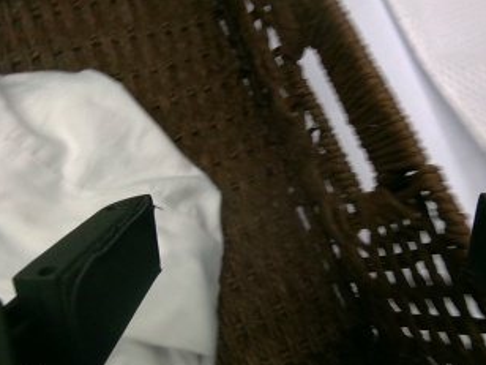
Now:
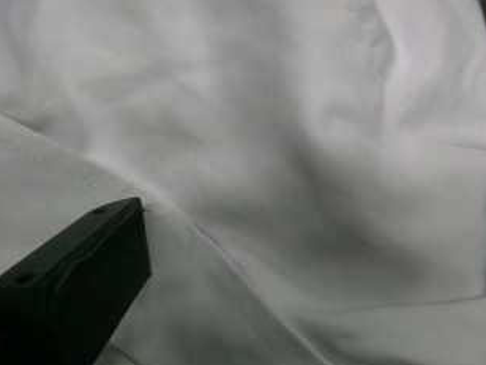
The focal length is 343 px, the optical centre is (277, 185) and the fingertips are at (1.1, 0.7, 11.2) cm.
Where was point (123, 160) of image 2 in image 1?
out of view
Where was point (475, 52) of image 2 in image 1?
[135, 125]
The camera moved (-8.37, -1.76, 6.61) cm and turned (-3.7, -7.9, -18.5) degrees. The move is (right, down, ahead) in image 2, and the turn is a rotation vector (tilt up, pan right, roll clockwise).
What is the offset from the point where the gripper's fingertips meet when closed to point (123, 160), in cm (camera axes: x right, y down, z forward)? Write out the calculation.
Match in image 1: out of view, so can't triangulate
Depth ~ 10.9 cm
Right of the camera = (x - centre x) * depth / focal length = (123 - 277) * 10.9 / 343 = -4.9 cm
Down from the camera = (y - centre y) * depth / focal length = (160 - 185) * 10.9 / 343 = -0.8 cm
Offset = (right, down, depth) - fingertips = (-4.9, -0.8, 10.9) - (1.1, 0.7, 11.2) = (-6.0, -1.5, -0.3) cm
Between the fingers? no
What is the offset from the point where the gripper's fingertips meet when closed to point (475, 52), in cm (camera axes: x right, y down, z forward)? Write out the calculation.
Match in image 1: (135, 125)
Lens distortion: small
Without the rotation = (135, 125) rotated by (3.7, 7.9, 18.5) degrees = (214, 71)
Shift in x = 214 - 475 = -261 px
Pixels from centre = 214 - 277 = -63 px
Depth = (focal length * move right - pixels from centre * move ahead) / shift = (343 * (-8.37) - (-63) * 6.61) / (-261) = (-2870.91 - (-416.43)) / (-261) = -2454.48 / (-261) = 9.4 cm
Right of the camera = (x - centre x) * depth / focal length = (475 - 277) * 9.4 / 343 = 5.4 cm
Down from the camera = (y - centre y) * depth / focal length = (52 - 185) * 9.4 / 343 = -3.6 cm
Offset = (right, down, depth) - fingertips = (5.4, -3.6, 9.4) - (1.1, 0.7, 11.2) = (4.3, -4.3, -1.8) cm
Between the fingers? no
